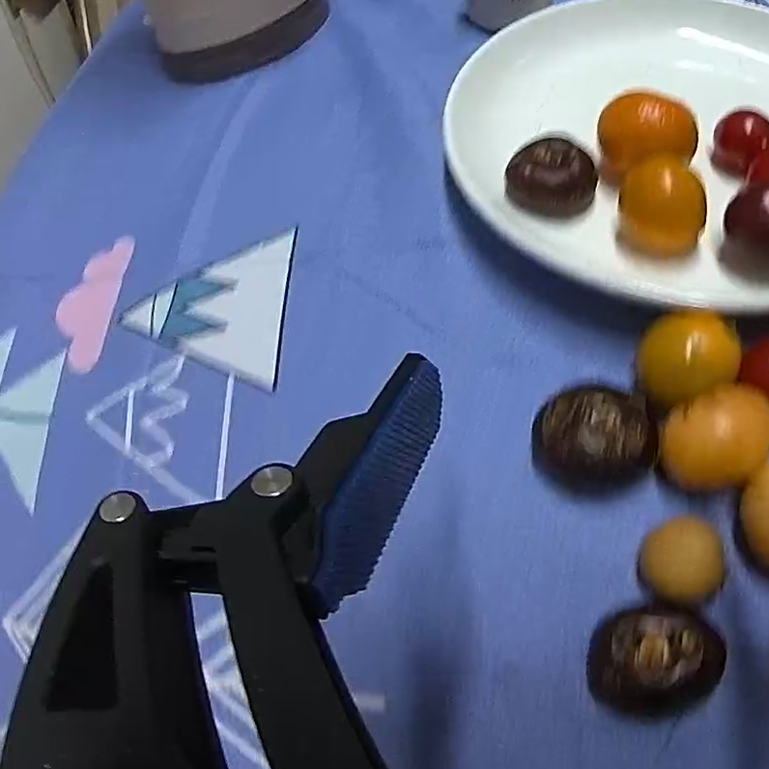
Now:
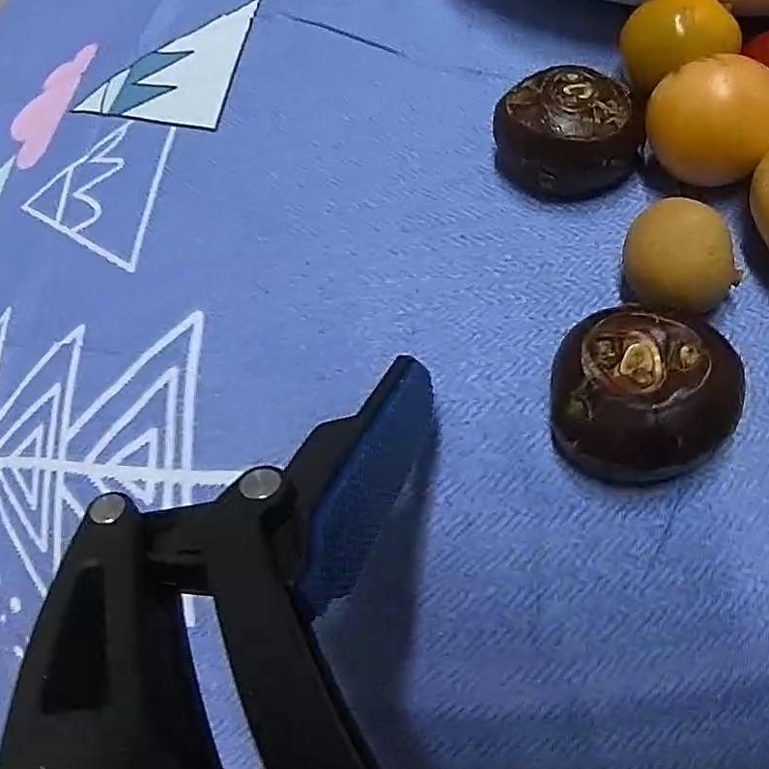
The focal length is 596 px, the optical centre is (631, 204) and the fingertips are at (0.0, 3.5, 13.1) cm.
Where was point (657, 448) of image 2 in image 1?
[665, 700]
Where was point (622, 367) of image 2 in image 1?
[640, 655]
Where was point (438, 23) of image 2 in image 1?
[469, 300]
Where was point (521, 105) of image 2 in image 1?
[555, 434]
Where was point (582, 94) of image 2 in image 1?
[607, 424]
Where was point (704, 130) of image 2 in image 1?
[706, 461]
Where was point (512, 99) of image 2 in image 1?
[547, 423]
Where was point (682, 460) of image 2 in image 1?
[682, 703]
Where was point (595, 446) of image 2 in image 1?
[620, 698]
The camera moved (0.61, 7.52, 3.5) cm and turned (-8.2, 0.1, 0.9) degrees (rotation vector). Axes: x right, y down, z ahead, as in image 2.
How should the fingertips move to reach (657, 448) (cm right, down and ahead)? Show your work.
In image 1: (665, 700)
Lens distortion: too large to triangulate
Depth: about 11.1 cm
Right of the camera: about 0.5 cm
Down from the camera: about 4.8 cm
From the fingertips = (right, down, depth) - fingertips = (0.5, 4.8, 11.1) - (0.0, 3.5, 13.1) = (0.5, 1.3, -2.0) cm
Between the fingers? yes
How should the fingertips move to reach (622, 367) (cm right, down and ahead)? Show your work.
In image 1: (640, 655)
Lens distortion: too large to triangulate
Depth: about 11.7 cm
Right of the camera = (x - centre x) * depth / focal length = (622 - 631) * 11.7 / 596 = -0.2 cm
Down from the camera = (y - centre y) * depth / focal length = (367 - 204) * 11.7 / 596 = 3.2 cm
From the fingertips = (right, down, depth) - fingertips = (-0.2, 3.2, 11.7) - (0.0, 3.5, 13.1) = (-0.2, -0.3, -1.4) cm
Between the fingers? yes
